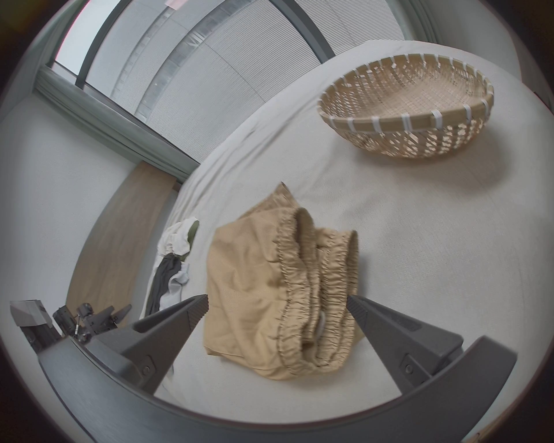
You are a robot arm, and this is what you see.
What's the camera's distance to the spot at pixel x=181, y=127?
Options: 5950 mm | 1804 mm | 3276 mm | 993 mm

993 mm

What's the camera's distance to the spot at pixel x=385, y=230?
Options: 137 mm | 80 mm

137 mm

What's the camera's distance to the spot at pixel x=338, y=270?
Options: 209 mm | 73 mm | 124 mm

124 mm

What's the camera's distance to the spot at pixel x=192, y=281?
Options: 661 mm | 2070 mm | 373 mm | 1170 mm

373 mm

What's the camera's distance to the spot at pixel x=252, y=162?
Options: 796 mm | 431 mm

431 mm

